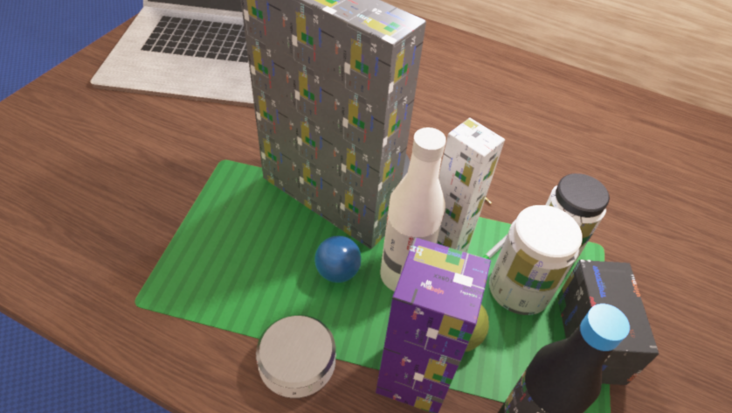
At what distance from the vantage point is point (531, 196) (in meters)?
0.801

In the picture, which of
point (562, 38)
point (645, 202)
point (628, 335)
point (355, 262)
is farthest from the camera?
point (562, 38)

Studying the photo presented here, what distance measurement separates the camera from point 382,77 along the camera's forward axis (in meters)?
0.519

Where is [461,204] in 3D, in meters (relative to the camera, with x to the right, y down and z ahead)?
(0.108, -0.002, 0.619)

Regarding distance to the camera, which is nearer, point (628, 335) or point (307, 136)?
point (628, 335)

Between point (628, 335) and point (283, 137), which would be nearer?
point (628, 335)

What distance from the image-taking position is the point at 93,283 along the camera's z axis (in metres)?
0.667

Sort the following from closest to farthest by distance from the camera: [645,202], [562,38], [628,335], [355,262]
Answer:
[628,335] < [355,262] < [645,202] < [562,38]

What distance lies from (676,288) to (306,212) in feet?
1.634

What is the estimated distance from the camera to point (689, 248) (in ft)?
2.474

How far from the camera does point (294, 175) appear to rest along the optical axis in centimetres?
73.0

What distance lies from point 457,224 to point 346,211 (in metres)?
0.145

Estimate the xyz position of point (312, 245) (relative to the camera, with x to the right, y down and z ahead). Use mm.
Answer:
(-70, 51, 720)

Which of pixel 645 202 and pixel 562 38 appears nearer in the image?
pixel 645 202

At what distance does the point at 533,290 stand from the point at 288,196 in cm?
35.2

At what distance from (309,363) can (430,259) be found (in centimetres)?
19.6

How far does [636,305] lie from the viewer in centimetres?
59.1

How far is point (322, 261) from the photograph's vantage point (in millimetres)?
651

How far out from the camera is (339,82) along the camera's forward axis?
563 mm

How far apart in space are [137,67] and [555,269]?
0.738 metres

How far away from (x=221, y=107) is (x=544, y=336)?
0.595 meters

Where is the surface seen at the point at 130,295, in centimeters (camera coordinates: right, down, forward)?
(-28.1, 10.6, 65.9)

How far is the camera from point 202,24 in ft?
3.333
